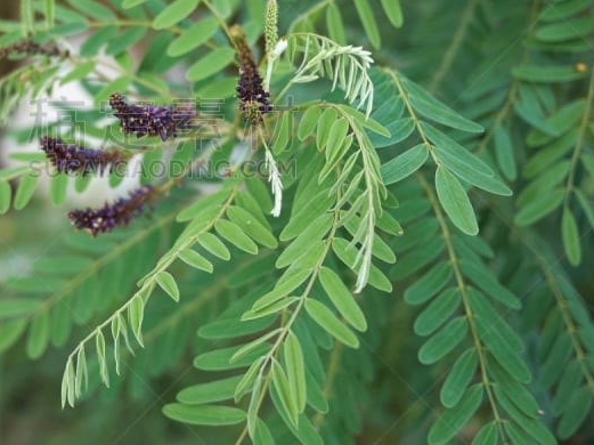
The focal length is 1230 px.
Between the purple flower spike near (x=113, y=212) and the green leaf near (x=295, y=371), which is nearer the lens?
The green leaf
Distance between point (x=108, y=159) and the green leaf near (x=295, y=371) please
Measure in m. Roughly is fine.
0.14 m
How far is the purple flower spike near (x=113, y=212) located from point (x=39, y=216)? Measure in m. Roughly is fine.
0.76 m
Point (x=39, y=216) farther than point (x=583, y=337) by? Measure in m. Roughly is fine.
0.69 m
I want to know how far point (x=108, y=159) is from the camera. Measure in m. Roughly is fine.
0.59 m
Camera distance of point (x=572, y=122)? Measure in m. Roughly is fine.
0.65 m
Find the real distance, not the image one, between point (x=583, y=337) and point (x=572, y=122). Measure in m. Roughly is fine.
0.11 m
